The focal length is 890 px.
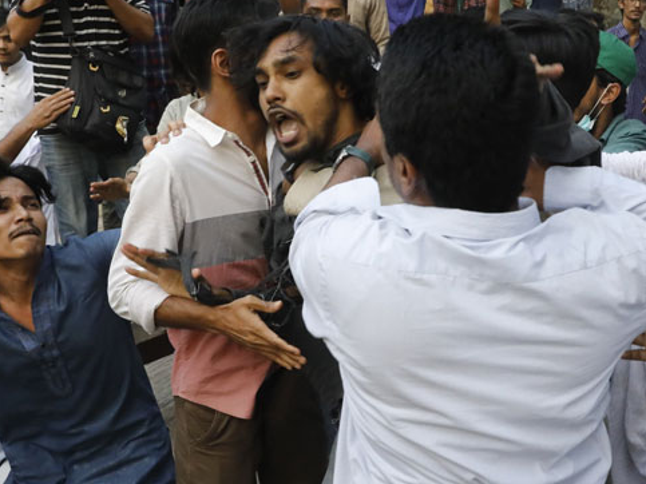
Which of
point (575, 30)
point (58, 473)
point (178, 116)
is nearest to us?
point (575, 30)

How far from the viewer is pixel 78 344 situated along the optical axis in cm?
248

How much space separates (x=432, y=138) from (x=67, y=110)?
116 inches

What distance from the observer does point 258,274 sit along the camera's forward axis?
7.49ft

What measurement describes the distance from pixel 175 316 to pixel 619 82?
2491 mm

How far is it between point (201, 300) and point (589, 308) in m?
1.05

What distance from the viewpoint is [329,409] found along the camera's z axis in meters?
2.33

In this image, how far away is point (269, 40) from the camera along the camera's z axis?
2057mm

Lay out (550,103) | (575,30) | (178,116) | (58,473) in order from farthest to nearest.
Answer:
(178,116) > (58,473) > (575,30) > (550,103)

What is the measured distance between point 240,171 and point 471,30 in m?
1.04

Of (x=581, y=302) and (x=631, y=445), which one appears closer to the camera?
(x=581, y=302)

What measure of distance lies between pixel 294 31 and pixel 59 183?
2.46 metres

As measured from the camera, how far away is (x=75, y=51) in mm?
4029

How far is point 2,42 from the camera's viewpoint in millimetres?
4711

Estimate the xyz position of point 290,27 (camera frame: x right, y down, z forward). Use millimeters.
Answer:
(-70, -487, 2040)

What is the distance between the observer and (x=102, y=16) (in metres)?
4.11

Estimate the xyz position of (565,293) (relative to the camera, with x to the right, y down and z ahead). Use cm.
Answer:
(36, 8, 128)

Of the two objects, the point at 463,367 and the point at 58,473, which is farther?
the point at 58,473

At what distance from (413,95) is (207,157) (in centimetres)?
102

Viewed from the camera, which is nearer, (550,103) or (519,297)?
(519,297)

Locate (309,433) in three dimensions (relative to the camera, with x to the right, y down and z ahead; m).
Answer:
(-0.03, 0.52, 2.38)

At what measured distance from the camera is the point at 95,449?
2.56 meters

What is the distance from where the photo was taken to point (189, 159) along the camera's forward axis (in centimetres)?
219
